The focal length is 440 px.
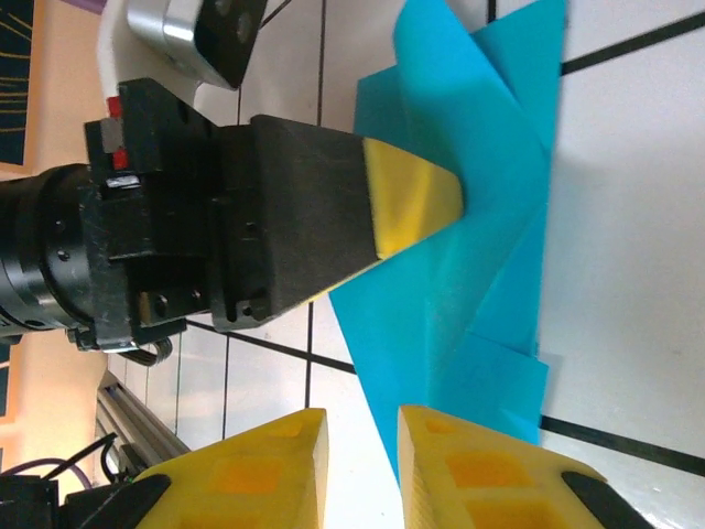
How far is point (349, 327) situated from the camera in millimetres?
183

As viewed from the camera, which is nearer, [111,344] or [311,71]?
[111,344]

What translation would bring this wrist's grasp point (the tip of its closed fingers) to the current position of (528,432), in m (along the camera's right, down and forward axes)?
(0.049, 0.012, 0.031)

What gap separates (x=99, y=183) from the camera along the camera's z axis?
106mm

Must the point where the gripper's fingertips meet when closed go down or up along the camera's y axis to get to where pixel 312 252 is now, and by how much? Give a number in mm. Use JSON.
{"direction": "up", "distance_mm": 39}

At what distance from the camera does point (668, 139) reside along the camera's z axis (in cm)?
10.2

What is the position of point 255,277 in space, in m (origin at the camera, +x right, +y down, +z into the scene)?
(-0.030, 0.002, 0.134)

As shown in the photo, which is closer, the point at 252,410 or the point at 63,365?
the point at 252,410

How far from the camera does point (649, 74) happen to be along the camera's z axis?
0.347 ft

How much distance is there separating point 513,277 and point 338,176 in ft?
0.197

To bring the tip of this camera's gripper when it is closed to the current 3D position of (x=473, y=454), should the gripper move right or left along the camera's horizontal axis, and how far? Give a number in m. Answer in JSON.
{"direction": "right", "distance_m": 0.017}

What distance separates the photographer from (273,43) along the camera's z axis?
0.263 m

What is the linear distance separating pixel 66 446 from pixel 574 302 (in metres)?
0.756

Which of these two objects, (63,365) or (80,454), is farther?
(63,365)

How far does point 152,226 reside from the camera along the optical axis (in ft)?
0.343

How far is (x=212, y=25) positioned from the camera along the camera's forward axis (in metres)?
0.136

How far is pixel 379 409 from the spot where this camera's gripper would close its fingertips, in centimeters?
8.0

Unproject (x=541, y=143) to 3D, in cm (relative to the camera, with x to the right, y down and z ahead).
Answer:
(5.5, -3.6, 12.6)

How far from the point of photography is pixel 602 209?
0.370 ft

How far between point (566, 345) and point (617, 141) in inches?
2.16

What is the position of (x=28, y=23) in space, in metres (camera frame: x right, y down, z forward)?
(-0.456, -0.346, 0.608)

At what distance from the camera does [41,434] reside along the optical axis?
0.619m

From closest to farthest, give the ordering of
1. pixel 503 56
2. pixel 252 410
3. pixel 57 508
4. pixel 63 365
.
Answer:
1. pixel 503 56
2. pixel 252 410
3. pixel 57 508
4. pixel 63 365

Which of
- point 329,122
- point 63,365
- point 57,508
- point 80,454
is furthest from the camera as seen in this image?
point 63,365

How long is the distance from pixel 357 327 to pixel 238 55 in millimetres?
113

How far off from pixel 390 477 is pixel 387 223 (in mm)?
104

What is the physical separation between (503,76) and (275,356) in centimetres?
17.6
